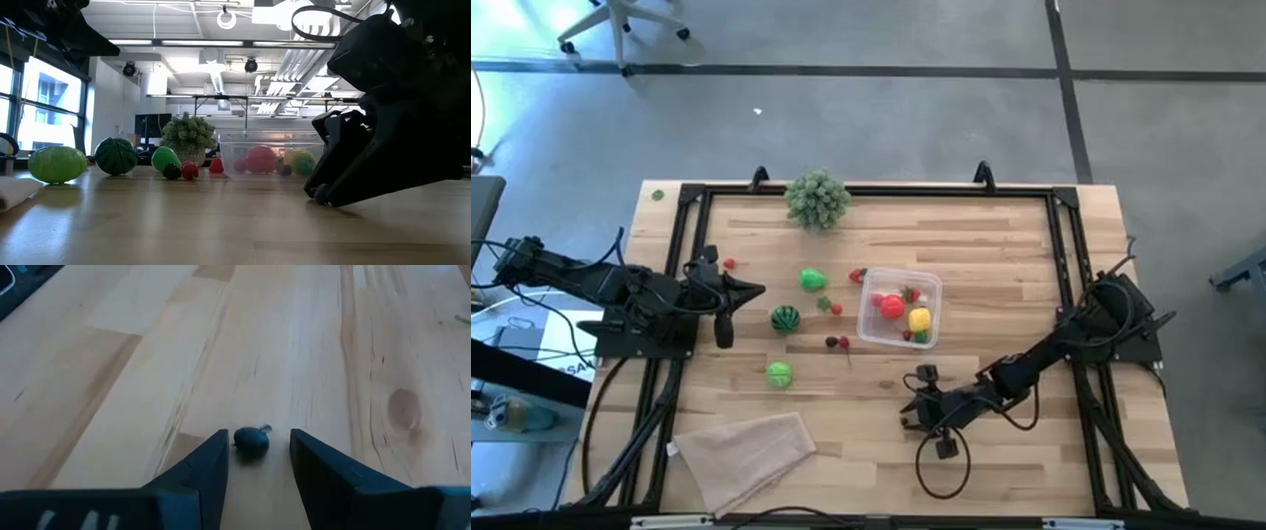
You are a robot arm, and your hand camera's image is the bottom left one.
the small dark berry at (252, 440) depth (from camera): 10.3 cm
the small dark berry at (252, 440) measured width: 1.5 cm
